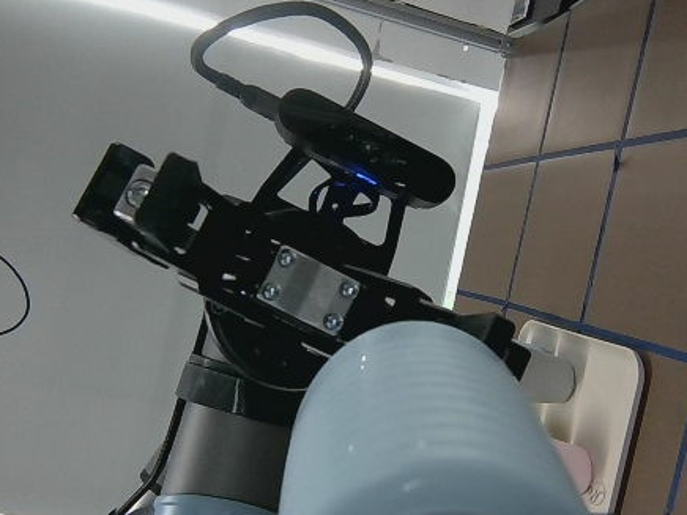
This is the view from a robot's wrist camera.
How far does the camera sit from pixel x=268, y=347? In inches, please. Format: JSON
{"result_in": 11.6}
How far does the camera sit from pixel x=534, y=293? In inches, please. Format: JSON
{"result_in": 42.4}
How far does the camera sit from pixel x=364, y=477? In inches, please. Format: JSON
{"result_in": 4.5}
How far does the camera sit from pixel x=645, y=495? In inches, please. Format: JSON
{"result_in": 29.0}
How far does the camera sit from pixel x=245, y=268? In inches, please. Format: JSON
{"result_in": 9.7}
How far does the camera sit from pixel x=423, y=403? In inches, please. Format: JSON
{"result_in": 5.3}
